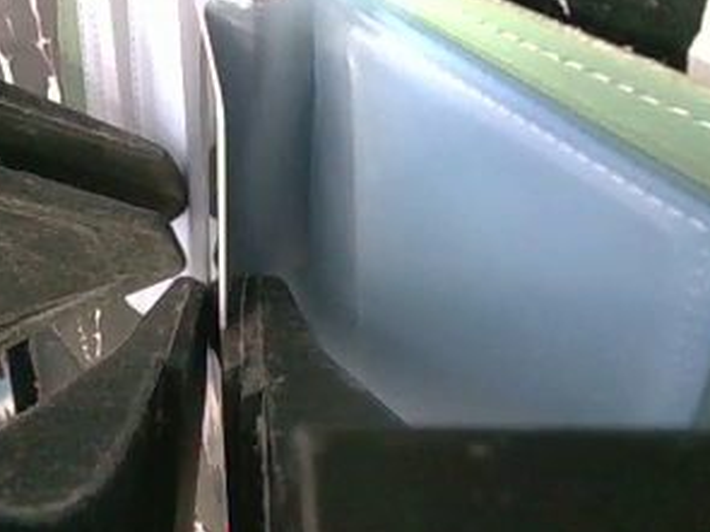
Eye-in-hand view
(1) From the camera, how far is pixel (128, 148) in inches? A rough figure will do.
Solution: ~6 inches
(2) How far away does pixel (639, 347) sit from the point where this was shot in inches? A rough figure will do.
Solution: ~4 inches
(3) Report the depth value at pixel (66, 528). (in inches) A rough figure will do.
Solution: ~2 inches
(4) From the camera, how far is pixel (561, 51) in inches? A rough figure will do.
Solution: ~4 inches
